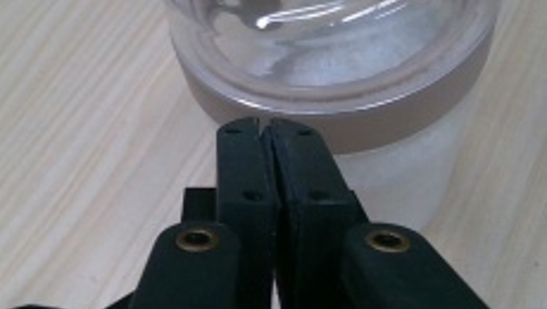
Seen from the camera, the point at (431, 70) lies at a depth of 12.0 centimetres.
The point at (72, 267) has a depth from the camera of 20.1 centimetres.
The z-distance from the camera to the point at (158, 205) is 21.0 centimetres.
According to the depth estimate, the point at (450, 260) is 18.2 centimetres from the camera.
